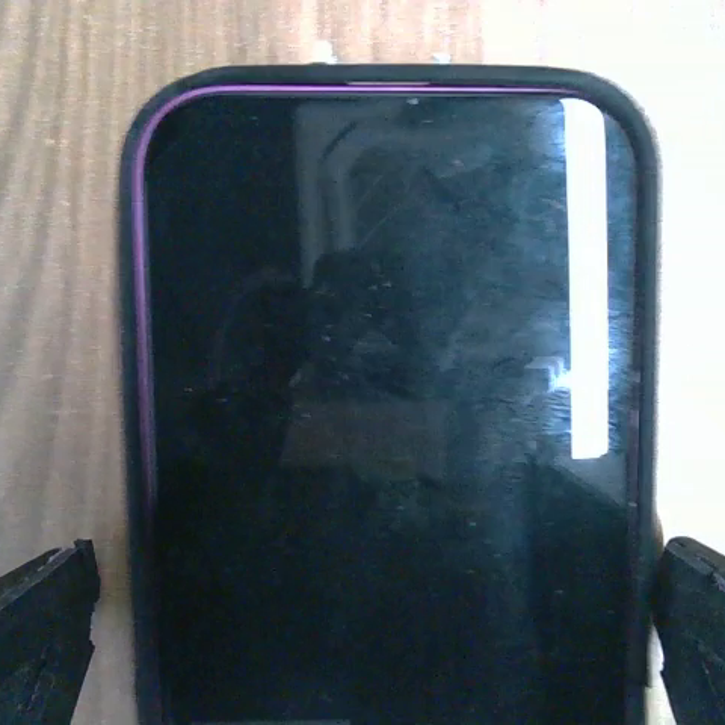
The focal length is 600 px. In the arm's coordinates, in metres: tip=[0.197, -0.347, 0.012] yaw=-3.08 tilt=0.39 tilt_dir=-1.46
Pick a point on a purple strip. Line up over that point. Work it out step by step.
Purple strip: pixel (144, 336)
Where the gripper would land: (369, 581)
Error right in the picture ≈ -0.034 m
Error up in the picture ≈ 0.039 m
Picture right, in the arm's axes = (cos(yaw), sin(yaw)) = (cos(-3.08), sin(-3.08)) = (-0.998, -0.062)
Picture up, in the arm's axes = (-sin(yaw), cos(yaw)) = (0.062, -0.998)
Move = error right * picture right + error up * picture up = -0.034 * (-0.998, -0.062) + 0.039 * (0.062, -0.998) = (0.036, -0.037) m
New position = tip + move = (0.197, -0.347) + (0.036, -0.037) = (0.233, -0.384) m
Distance to move = sqrt(0.036^2 + (-0.037)^2) = 0.052 m
Already lined up (within 0.02 m)? 0.052 >= 0.02, so no
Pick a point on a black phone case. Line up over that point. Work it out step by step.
Black phone case: pixel (586, 86)
Where the gripper would land: (369, 581)
Error right in the picture ≈ 0.035 m
Error up in the picture ≈ 0.076 m
Picture right, in the arm's axes = (cos(yaw), sin(yaw)) = (cos(-3.08), sin(-3.08)) = (-0.998, -0.062)
Picture up, in the arm's axes = (-sin(yaw), cos(yaw)) = (0.062, -0.998)
Move = error right * picture right + error up * picture up = 0.035 * (-0.998, -0.062) + 0.076 * (0.062, -0.998) = (-0.030, -0.078) m
New position = tip + move = (0.197, -0.347) + (-0.030, -0.078) = (0.167, -0.425) m
Distance to move = sqrt((-0.030)^2 + (-0.078)^2) = 0.084 m
Already lined up (within 0.02 m)? 0.084 >= 0.02, so no
